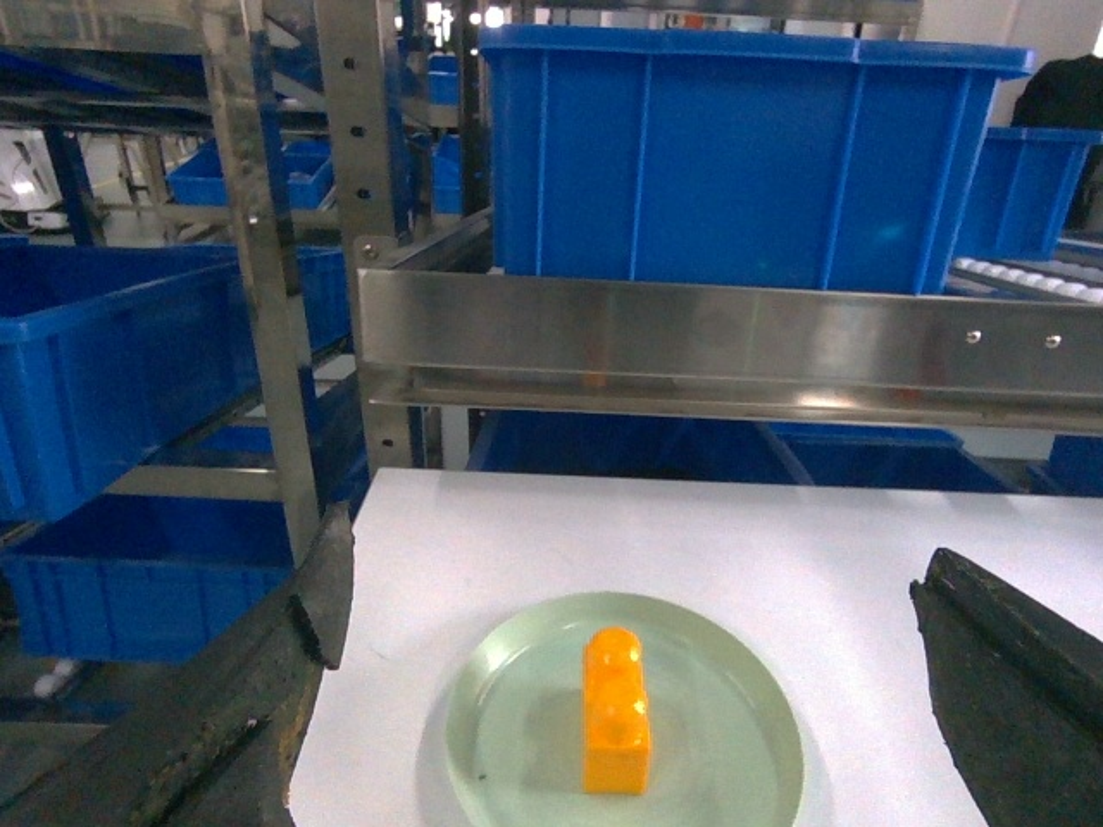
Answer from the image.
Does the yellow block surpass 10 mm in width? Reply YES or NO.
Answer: YES
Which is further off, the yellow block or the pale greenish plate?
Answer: the pale greenish plate
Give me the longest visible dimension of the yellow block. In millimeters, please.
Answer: 78 mm
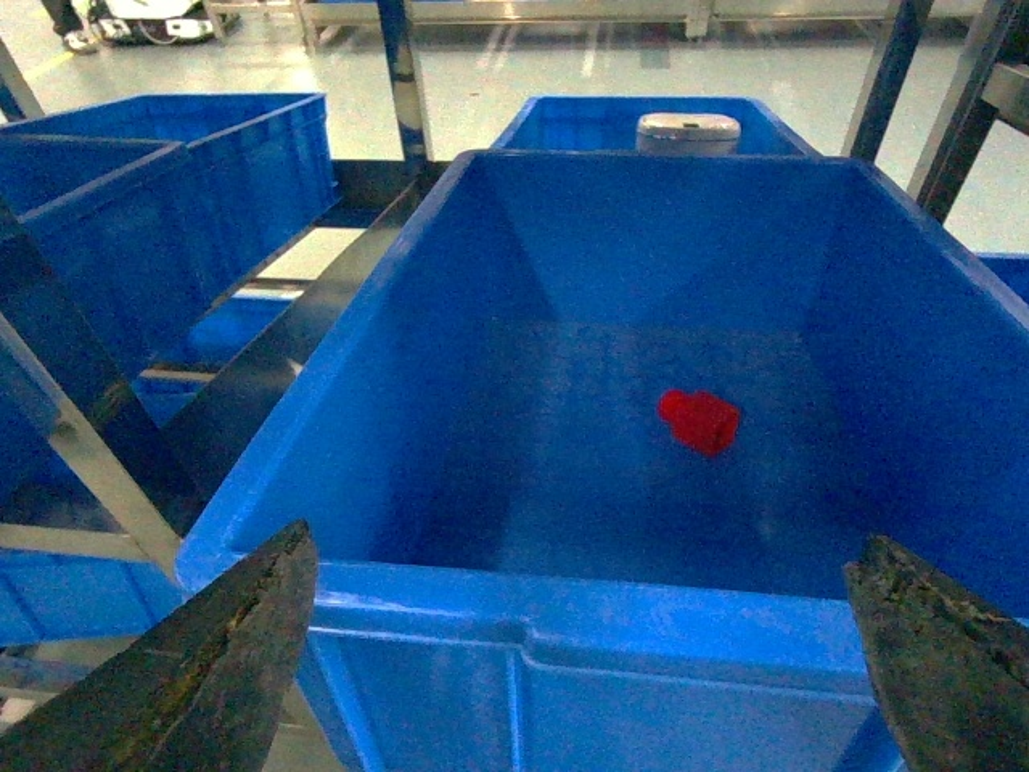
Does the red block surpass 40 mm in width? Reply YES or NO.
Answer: YES
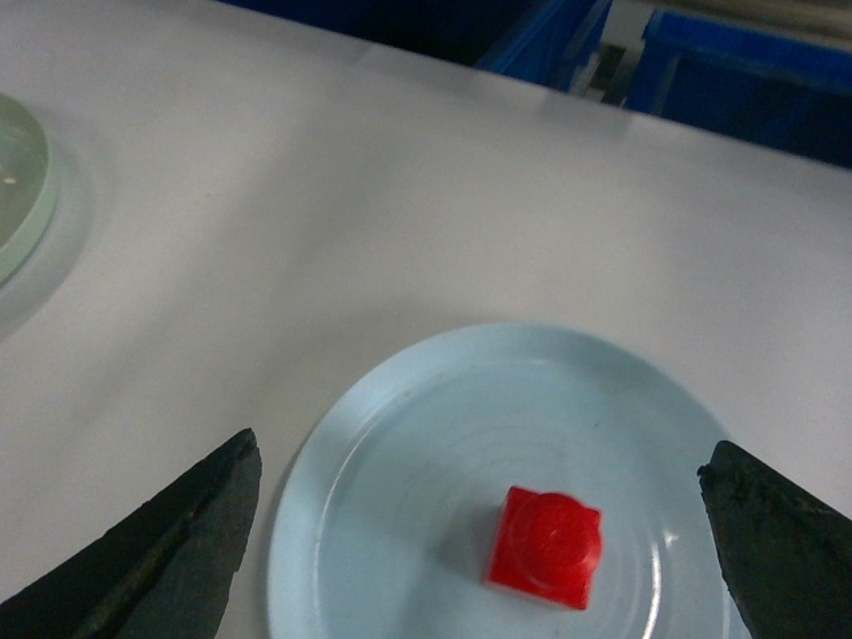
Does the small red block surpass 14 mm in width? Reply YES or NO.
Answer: YES
